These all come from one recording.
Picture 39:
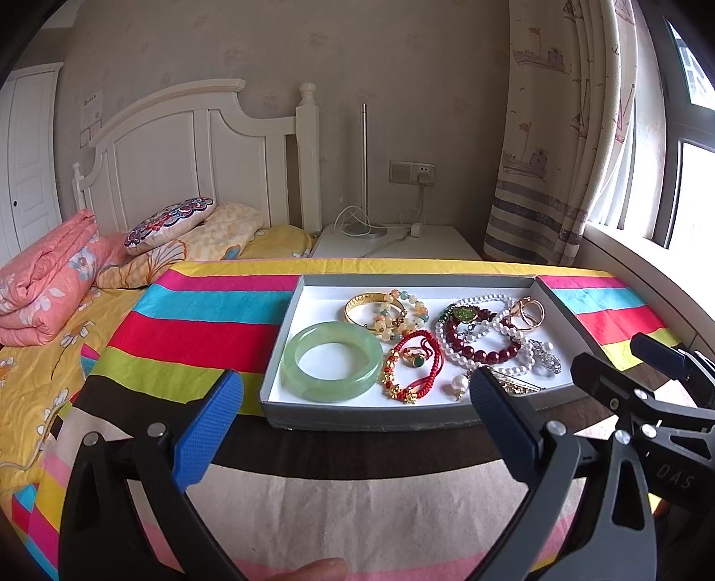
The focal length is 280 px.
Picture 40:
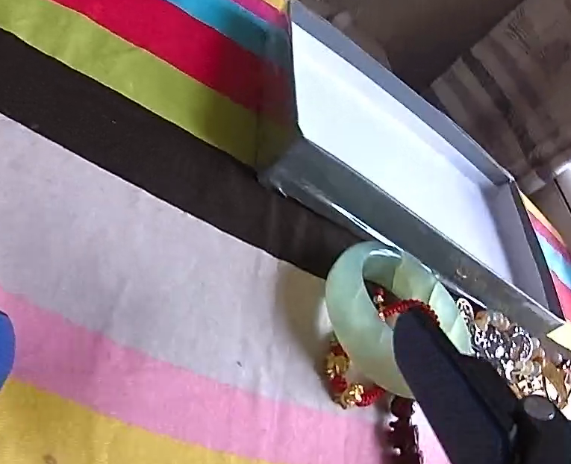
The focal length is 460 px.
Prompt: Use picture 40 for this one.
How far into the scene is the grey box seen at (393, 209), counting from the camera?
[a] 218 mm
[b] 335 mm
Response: [a]

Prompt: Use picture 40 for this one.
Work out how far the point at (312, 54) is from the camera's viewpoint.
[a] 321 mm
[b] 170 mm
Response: [a]

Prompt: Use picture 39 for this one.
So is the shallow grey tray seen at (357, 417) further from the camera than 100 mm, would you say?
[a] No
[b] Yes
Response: [b]

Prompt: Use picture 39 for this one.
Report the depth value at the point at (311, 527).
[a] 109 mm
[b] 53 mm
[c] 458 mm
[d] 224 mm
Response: [a]

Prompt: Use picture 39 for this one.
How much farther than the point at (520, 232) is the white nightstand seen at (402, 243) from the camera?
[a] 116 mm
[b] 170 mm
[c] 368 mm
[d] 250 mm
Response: [b]

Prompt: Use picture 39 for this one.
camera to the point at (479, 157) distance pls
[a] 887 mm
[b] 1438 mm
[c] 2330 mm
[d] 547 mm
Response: [a]

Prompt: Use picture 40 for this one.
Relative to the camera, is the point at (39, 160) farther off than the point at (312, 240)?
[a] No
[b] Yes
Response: [a]

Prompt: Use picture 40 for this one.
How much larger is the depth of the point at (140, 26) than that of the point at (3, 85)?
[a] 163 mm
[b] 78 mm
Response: [b]

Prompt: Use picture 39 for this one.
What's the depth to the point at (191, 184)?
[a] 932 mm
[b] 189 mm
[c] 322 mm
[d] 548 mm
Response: [a]

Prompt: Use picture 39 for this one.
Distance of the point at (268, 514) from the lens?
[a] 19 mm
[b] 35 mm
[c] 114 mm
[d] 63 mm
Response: [c]

